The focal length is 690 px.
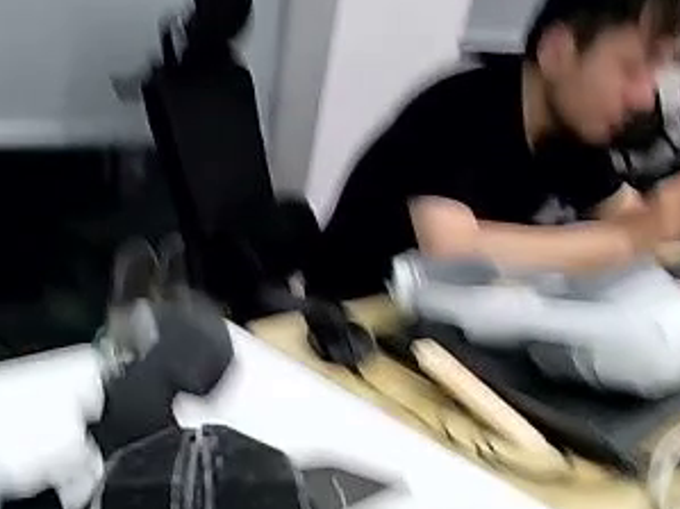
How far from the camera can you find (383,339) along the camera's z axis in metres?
0.738

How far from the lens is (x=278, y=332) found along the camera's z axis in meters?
0.748

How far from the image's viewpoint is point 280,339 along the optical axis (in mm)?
732

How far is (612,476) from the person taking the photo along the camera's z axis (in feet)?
1.872

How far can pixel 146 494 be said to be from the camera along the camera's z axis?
0.068 m

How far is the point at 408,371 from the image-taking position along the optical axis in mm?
698
